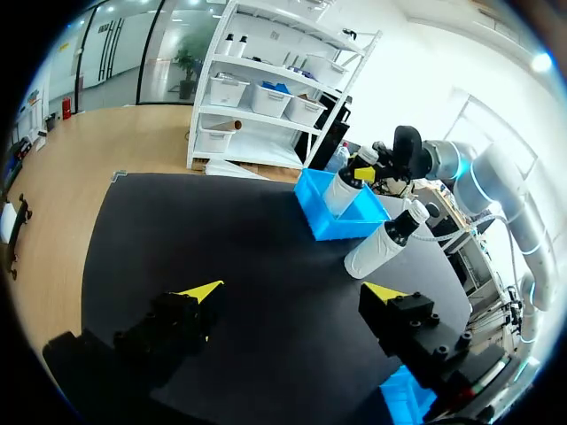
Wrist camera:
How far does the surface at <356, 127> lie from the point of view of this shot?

I'd estimate 213.7 centimetres.

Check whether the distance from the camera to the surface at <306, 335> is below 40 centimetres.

yes

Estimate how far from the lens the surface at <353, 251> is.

That's 36.8 centimetres.

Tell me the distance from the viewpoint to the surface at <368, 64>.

147.9 centimetres or so.

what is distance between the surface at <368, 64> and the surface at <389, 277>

Roughly 228.6 centimetres in a straight line.

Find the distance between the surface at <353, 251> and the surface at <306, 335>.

19.6 centimetres or so.

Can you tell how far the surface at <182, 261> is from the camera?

Depth: 24.9 centimetres.

